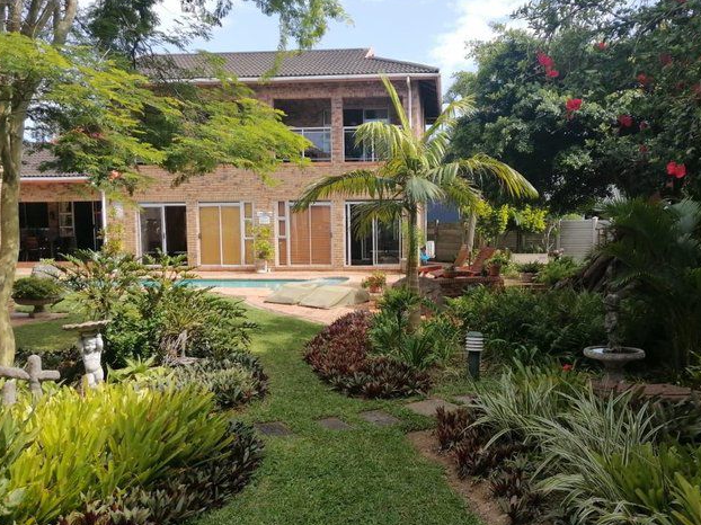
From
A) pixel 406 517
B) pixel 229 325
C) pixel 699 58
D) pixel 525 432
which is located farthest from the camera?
pixel 229 325

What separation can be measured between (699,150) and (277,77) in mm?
15916

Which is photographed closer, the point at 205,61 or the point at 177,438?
the point at 177,438

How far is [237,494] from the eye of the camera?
380cm

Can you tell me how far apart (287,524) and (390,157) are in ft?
21.4

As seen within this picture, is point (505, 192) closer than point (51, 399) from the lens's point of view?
No

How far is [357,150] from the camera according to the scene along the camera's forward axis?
21266 millimetres

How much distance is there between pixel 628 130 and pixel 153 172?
16364 mm

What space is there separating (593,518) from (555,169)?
1106 centimetres

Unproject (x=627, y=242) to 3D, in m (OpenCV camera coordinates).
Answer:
(2.96, -0.21, 5.96)

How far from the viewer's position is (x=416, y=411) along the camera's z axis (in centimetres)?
554

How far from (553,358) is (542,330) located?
0.51 meters

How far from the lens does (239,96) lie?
345 inches

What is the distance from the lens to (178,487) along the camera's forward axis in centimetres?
349

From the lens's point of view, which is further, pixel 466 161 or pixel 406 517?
pixel 466 161

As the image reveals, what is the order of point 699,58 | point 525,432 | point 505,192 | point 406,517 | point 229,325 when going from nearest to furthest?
point 406,517 → point 525,432 → point 699,58 → point 229,325 → point 505,192

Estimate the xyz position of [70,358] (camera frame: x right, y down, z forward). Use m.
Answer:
(-3.48, 1.21, 7.28)

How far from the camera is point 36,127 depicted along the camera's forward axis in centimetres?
828

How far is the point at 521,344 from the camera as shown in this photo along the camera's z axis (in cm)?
714

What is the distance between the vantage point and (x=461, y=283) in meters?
12.8

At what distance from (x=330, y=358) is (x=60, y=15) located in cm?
560

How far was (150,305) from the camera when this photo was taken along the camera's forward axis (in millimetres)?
7032

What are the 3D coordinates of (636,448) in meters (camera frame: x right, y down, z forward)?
(1.70, 1.11, 3.24)
